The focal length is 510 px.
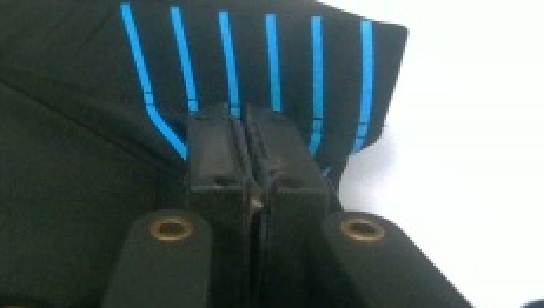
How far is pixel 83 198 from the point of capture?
0.350 feet

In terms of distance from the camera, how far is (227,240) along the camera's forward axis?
8.0 cm

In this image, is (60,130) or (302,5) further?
(302,5)

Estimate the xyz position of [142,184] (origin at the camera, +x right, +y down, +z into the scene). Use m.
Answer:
(-0.029, 0.007, 0.112)

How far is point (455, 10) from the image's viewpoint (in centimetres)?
16.7

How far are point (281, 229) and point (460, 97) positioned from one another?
0.092 m

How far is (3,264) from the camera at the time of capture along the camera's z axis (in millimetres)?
94

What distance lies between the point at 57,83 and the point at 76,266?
5.1 centimetres

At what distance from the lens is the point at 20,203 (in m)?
0.104

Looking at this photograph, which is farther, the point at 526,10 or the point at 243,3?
the point at 526,10

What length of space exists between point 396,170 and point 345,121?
0.029 metres

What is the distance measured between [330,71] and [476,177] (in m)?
0.056

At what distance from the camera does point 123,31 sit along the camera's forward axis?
0.390 feet

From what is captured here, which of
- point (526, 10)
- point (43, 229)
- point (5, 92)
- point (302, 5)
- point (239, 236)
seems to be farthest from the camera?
point (526, 10)

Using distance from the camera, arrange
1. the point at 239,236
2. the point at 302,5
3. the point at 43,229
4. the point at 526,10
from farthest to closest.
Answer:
the point at 526,10, the point at 302,5, the point at 43,229, the point at 239,236

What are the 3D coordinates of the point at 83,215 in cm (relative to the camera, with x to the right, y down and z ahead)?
(-4.0, 1.3, 10.4)

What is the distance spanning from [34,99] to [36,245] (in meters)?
0.041

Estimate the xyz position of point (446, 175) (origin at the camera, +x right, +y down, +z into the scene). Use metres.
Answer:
(0.044, 0.005, 0.142)

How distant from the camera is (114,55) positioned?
12.1cm

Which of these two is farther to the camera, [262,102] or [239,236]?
[262,102]

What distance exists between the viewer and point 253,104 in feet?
0.385

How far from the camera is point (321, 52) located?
0.110 meters

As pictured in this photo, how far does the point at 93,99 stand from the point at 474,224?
99 mm
